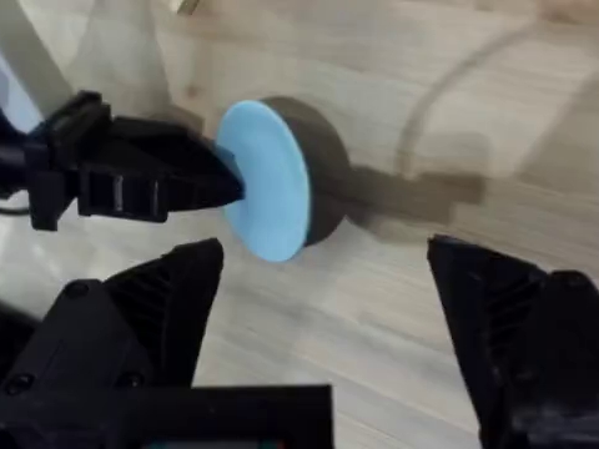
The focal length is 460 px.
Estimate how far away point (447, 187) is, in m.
0.30
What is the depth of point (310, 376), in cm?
38.6
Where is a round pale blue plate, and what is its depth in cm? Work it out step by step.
Location: (257, 144)
Edge pixels: (254, 101), (276, 260)
Apparent size = sqrt((276 - 254)^2 + (260 - 101)^2) = 161 px
Actual size ≈ 11.1 cm
Depth = focal length * actual size / apparent size = 460 * 11.1 / 161 = 31.7 cm
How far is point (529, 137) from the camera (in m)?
0.27
